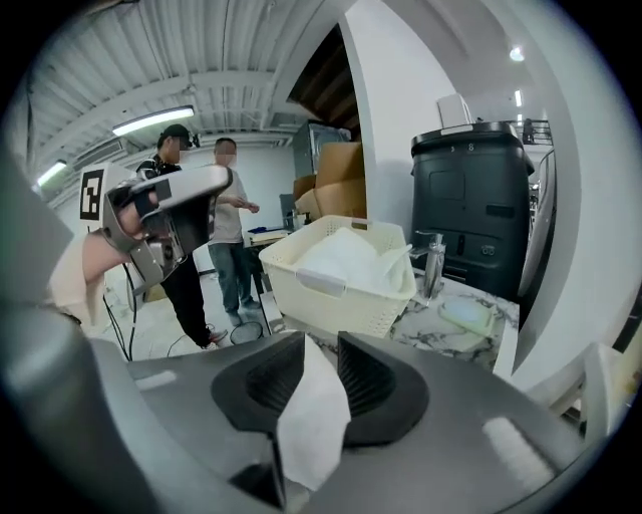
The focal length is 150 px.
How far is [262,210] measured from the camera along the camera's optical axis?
315.2 cm

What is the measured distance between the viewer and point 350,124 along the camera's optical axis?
1.837 m

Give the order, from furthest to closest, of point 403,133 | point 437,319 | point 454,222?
point 403,133, point 454,222, point 437,319

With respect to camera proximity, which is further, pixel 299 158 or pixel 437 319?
pixel 299 158

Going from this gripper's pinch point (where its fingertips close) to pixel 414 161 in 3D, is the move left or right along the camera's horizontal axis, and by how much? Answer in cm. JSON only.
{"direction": "right", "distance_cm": 49.0}

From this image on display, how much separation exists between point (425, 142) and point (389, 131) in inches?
13.77

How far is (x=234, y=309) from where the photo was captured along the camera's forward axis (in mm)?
1420

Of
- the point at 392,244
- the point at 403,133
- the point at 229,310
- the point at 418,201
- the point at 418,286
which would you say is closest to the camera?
the point at 418,286

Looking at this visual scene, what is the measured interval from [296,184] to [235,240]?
76.1cm

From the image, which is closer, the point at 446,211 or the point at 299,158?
the point at 446,211

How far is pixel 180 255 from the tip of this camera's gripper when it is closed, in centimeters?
19.5

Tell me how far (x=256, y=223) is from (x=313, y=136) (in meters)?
2.317

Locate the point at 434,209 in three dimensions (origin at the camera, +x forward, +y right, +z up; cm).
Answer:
(58.2, 52.0, 21.8)

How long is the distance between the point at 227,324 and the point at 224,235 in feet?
3.134

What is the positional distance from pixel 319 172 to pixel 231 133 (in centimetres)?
299.9

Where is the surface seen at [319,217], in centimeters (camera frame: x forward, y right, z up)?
(96.7, -1.0, 25.8)

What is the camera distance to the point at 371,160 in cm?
74.4

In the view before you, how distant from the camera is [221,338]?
1.170 metres

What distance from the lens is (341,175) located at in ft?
2.942

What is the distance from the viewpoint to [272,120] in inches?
81.60

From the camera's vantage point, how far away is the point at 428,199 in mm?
598

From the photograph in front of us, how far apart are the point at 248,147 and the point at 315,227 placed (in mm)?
3482

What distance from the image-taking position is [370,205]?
851 millimetres

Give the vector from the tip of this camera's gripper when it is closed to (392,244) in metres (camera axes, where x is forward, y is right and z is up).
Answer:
(0.353, 0.237, 0.093)

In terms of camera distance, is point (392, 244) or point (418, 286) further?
point (392, 244)

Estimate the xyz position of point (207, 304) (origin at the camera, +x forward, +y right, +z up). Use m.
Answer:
(1.755, -1.569, -0.657)

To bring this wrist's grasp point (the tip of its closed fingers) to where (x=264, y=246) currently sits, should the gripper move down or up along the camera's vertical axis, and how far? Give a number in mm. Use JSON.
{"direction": "up", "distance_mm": 109}
